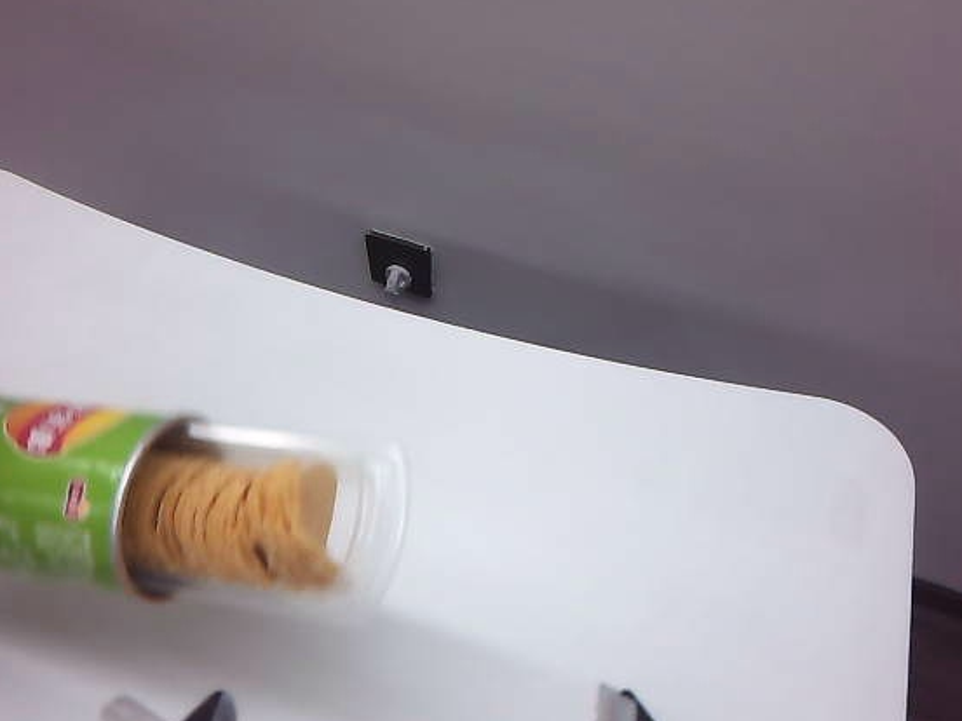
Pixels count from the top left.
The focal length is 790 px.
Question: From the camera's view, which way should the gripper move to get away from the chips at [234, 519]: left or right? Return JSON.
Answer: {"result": "right"}

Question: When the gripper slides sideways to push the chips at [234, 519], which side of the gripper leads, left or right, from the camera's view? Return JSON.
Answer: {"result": "left"}

